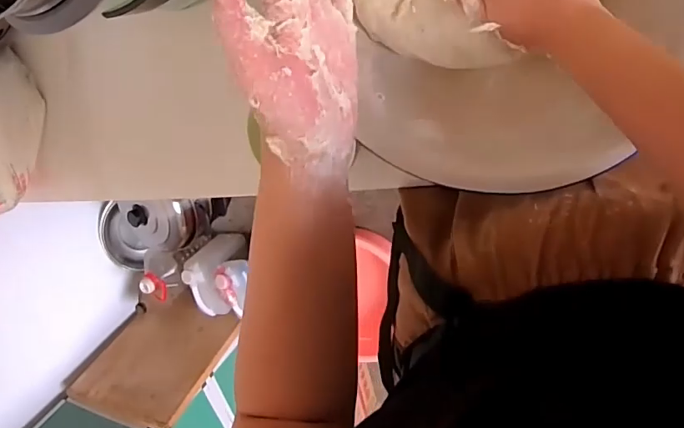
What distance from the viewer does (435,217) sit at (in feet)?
1.49

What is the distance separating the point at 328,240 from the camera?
1.010ft

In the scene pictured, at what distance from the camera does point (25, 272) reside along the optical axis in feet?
4.68

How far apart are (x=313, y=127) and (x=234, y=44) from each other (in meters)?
0.06

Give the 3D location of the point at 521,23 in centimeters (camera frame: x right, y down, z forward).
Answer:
(12.9, -13.7, 33.6)

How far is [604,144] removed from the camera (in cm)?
36.4

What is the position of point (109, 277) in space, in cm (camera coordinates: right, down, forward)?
(-73.0, 21.4, 148.8)

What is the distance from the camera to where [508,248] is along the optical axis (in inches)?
14.22

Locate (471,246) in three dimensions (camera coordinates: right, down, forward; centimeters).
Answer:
(9.9, 2.6, 38.5)

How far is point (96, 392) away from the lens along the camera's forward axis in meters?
1.25

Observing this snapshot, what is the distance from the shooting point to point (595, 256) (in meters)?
0.32

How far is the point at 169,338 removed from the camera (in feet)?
4.52

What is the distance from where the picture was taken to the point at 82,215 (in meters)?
1.55
